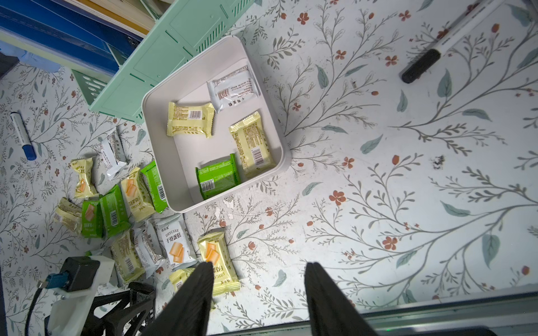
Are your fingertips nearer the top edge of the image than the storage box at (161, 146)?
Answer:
no
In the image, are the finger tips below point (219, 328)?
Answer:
no
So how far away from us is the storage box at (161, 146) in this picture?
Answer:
roughly 12.1 inches
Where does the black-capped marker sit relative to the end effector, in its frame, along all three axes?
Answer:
7.5 inches right, 3.4 inches up, 7.4 inches forward
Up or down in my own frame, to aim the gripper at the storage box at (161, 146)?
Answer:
down
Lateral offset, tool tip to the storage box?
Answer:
6.5 inches left
